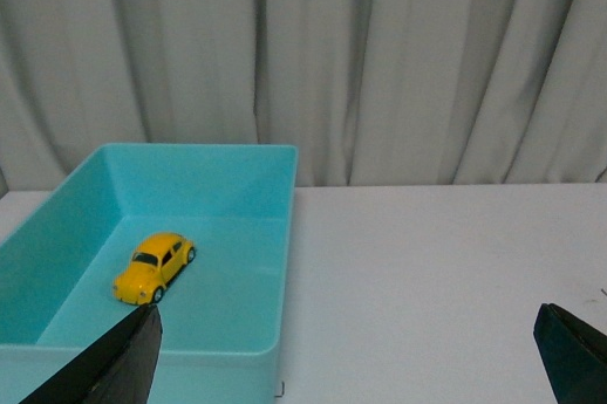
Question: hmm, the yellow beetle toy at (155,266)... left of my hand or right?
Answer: left

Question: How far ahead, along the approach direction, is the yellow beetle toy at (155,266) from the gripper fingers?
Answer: 11 in

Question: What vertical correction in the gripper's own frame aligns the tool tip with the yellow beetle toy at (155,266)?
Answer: down by 8 in

